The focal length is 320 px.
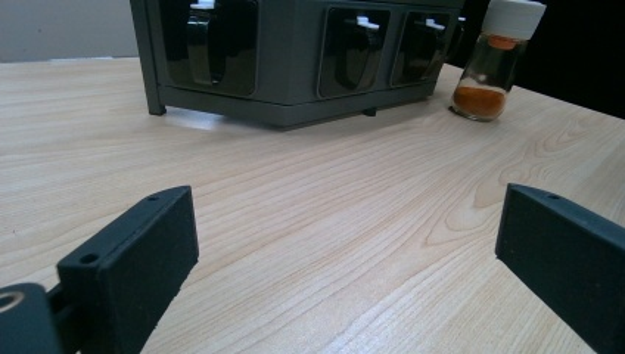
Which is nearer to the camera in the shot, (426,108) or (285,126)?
(285,126)

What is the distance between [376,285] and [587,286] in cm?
12.1

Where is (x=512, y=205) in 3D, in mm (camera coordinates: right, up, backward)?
(57, -8, -90)

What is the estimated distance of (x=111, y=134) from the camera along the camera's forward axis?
0.945ft

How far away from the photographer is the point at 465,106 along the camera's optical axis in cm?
45.1

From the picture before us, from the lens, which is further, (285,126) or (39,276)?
(285,126)

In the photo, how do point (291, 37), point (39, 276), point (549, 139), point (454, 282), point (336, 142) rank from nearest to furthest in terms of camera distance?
point (39, 276) → point (454, 282) → point (291, 37) → point (336, 142) → point (549, 139)

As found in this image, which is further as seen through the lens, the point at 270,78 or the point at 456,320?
the point at 270,78

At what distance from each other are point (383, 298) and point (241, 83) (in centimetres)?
23.3

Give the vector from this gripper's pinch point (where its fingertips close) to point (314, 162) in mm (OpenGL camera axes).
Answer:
(-8, 21, -180)

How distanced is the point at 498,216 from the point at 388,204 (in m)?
0.092

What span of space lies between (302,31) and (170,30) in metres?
0.118

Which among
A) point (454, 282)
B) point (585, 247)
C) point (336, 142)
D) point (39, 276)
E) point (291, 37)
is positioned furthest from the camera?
point (336, 142)

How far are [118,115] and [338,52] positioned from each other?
0.232 metres

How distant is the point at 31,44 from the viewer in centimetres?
116.9

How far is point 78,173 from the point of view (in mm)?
233

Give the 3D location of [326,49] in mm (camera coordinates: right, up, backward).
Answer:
(14, 125, -311)

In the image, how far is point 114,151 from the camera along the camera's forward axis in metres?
0.265

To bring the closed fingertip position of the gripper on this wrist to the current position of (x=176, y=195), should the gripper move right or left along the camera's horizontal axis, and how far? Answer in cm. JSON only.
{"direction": "left", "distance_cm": 4.5}

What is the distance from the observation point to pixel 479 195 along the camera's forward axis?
285 mm

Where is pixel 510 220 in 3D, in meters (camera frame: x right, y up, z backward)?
(0.057, -0.012, -0.091)

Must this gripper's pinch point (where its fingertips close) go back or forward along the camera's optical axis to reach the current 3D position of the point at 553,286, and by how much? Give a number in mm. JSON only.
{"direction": "back", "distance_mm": 36}

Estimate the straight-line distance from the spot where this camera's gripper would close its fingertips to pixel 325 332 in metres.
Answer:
0.078

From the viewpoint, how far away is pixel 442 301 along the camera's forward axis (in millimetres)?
179

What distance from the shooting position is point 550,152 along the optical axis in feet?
1.290

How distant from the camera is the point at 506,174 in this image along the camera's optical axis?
326 mm

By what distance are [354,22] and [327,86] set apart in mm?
66
